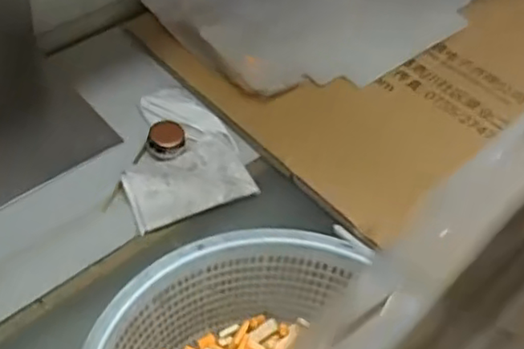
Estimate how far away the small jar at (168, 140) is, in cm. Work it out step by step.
Edges: (166, 119), (166, 159)
True size ≈ 4.0 cm
Size in the image = 159 − 119 = 40 px
Focal length ≈ 640 px
Distance from the camera = focal length × true size ÷ size in the image = 640 × 4.0 ÷ 40 = 64.0 cm
